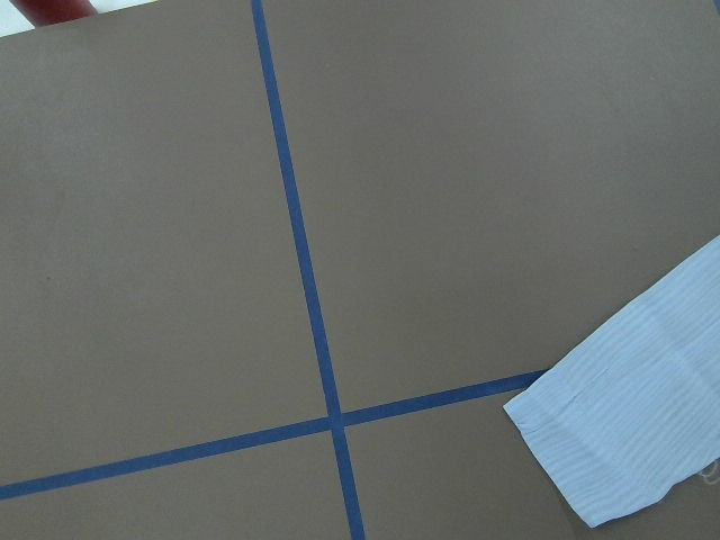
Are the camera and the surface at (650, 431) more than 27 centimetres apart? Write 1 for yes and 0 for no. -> 1
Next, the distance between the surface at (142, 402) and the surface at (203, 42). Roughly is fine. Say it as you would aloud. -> Thirty-two centimetres.
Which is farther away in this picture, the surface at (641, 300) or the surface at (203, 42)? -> The surface at (203, 42).
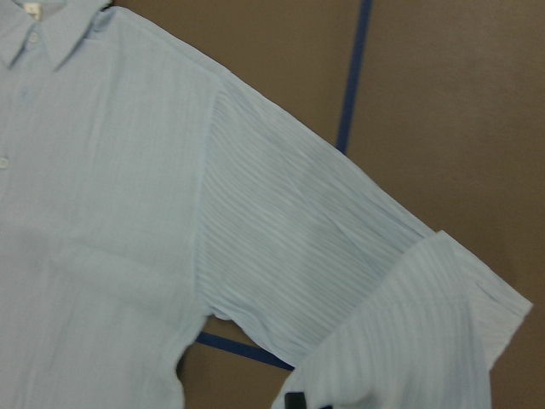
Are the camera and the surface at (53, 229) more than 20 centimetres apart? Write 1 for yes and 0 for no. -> 1
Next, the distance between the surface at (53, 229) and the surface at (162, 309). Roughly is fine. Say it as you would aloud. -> Fifteen centimetres.
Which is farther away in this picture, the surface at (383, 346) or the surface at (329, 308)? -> The surface at (329, 308).
